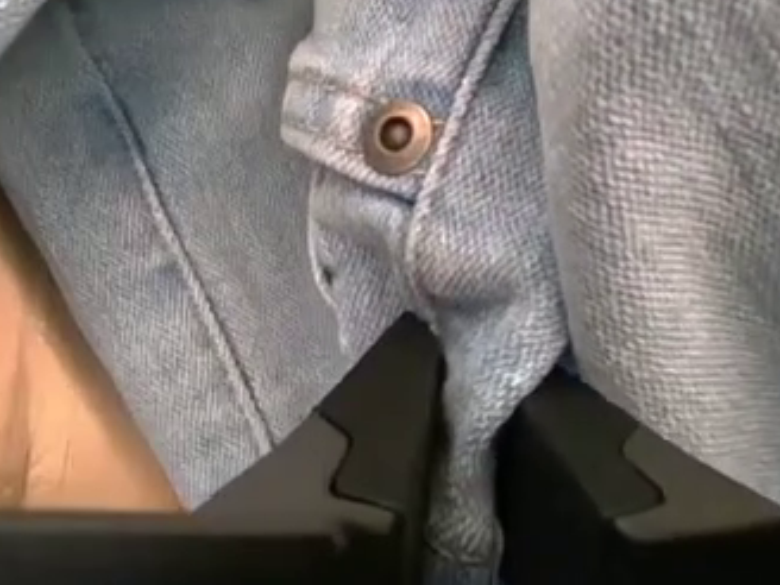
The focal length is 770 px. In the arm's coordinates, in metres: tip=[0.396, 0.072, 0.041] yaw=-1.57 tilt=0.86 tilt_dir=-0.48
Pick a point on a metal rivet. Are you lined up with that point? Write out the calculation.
Metal rivet: pixel (395, 134)
Spot straight below the gripper: (455, 373)
Offset right in the image ~ -0.020 m
Offset up in the image ~ 0.025 m
Image right, in the arm's axes = (cos(yaw), sin(yaw)) = (cos(-1.57), sin(-1.57)) = (0.001, -1.000)
Image up, in the arm's axes = (-sin(yaw), cos(yaw)) = (1.000, 0.001)
Move = offset right * image right + offset up * image up = -0.020 * (0.001, -1.000) + 0.025 * (1.000, 0.001) = (0.025, 0.020) m
Goal = tip + move = (0.396, 0.072) + (0.025, 0.020) = (0.421, 0.092) m
Distance to move = sqrt(0.025**2 + 0.020**2) = 0.032 m
Lined up (within 0.02 m)? 0.032 >= 0.02, so no
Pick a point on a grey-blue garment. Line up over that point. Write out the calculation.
Grey-blue garment: pixel (462, 322)
Spot straight below the gripper: (455, 373)
Offset right in the image ~ -0.010 m
Offset up in the image ~ 0.002 m
Image right, in the arm's axes = (cos(yaw), sin(yaw)) = (cos(-1.57), sin(-1.57)) = (0.001, -1.000)
Image up, in the arm's axes = (-sin(yaw), cos(yaw)) = (1.000, 0.001)
Move = offset right * image right + offset up * image up = -0.010 * (0.001, -1.000) + 0.002 * (1.000, 0.001) = (0.002, 0.010) m
Goal = tip + move = (0.396, 0.072) + (0.002, 0.010) = (0.398, 0.082) m
Distance to move = sqrt(0.002**2 + 0.010**2) = 0.010 m
Lined up before the move (within 0.02 m)? 0.010 < 0.02, so yes
